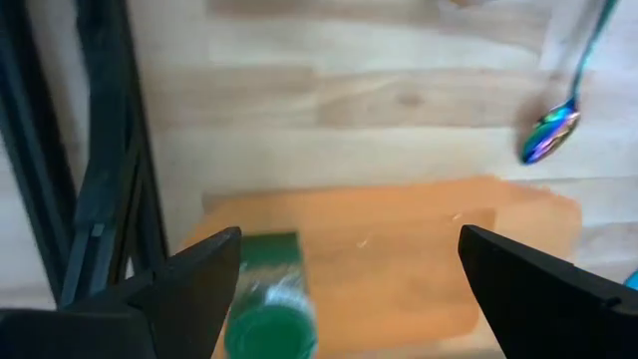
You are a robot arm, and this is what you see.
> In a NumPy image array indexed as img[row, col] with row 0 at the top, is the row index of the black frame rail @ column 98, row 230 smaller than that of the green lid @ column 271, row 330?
yes
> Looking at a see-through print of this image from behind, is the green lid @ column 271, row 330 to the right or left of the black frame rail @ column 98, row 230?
left
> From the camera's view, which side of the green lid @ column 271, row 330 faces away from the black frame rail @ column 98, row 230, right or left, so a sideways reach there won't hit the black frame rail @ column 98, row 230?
right
